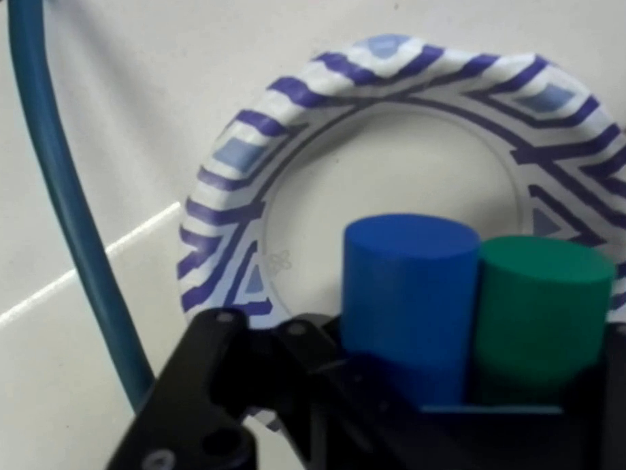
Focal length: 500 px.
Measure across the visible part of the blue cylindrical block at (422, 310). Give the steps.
True size ~ 3.1 cm
Endpoints: (342, 304), (472, 314)
Apparent size = sqrt((472 - 342)**2 + (314 - 304)**2) = 130 px
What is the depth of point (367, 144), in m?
0.175
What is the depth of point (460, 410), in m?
0.098
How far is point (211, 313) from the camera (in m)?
0.129
